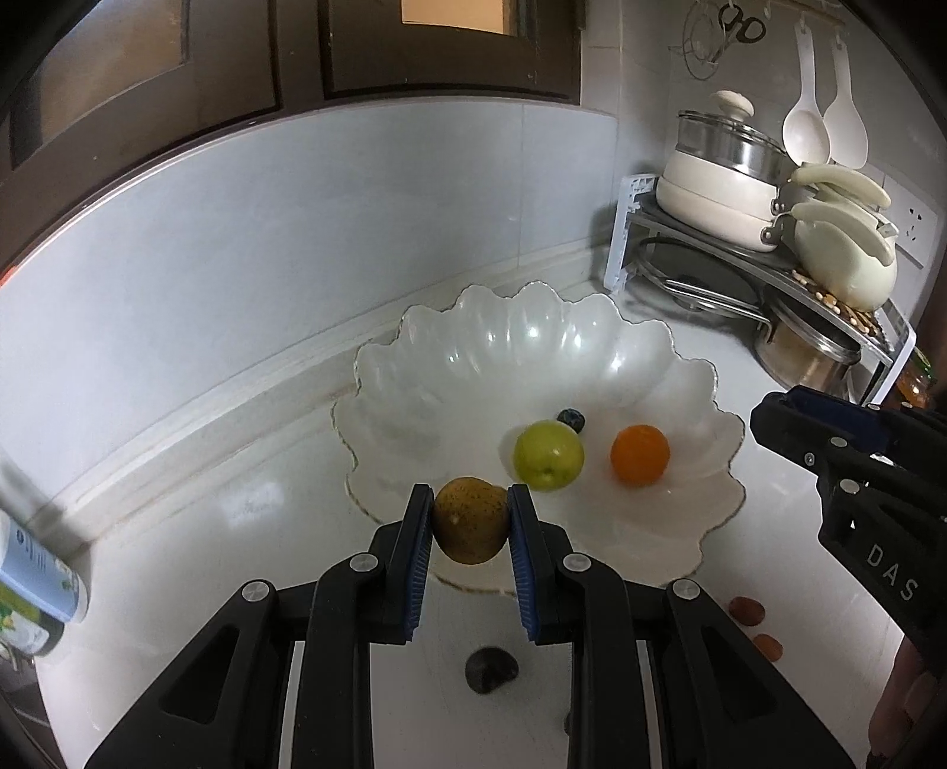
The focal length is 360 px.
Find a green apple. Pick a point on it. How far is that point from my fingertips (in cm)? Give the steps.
Where the fingertips would meet: at (468, 494), depth ≈ 13.1 cm
Green apple: at (547, 452), depth ≈ 22.3 cm
Ahead = object depth - fingertip depth = 22.3 - 13.1 = 9.2 cm
Right of the fingertips ≈ 4.9 cm
Down from the fingertips ≈ -0.2 cm
Distance = sqrt(ahead^2 + right^2 + down^2) = sqrt(9.2^2 + 4.9^2 + (-0.2)^2) = 10.4 cm
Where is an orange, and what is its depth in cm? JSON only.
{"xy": [639, 455], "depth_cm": 23.1}
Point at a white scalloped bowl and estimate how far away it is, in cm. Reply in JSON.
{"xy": [442, 404], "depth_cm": 30.1}
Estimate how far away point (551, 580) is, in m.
0.071
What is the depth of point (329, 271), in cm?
27.3
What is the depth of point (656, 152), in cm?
43.4
